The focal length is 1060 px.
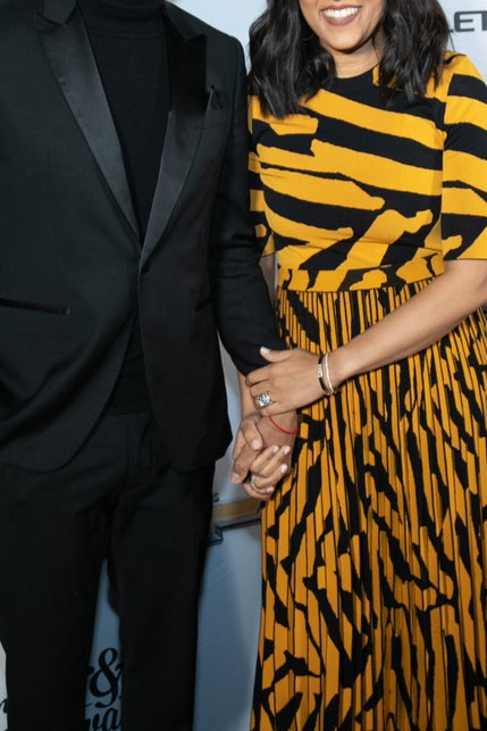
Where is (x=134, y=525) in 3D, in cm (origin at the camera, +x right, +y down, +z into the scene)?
(-19, 28, 191)

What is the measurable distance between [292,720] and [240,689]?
0.66 metres

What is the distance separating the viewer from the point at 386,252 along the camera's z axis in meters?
1.89

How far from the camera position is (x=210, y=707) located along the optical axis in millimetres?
2601

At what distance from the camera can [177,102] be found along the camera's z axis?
66.4 inches

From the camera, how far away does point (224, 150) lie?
181 centimetres

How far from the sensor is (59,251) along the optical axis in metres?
1.66

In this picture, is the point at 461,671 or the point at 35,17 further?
the point at 461,671

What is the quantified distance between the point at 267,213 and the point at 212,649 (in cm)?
113

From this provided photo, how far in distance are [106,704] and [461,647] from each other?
0.90 metres

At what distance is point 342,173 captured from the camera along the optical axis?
1852 mm

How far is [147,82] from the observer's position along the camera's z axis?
5.57 ft

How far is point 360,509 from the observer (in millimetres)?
1940

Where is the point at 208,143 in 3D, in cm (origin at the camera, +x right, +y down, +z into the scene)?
(-6, -36, 172)

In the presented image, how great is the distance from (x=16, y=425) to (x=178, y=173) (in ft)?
1.59

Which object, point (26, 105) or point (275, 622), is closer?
point (26, 105)

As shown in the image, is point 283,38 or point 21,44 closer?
point 21,44

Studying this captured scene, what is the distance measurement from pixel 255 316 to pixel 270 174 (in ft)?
0.86

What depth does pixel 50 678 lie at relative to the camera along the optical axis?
6.24 feet

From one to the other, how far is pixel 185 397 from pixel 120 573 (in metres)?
0.38

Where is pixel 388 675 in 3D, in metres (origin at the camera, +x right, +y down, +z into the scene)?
(0.28, 0.59, 2.04)
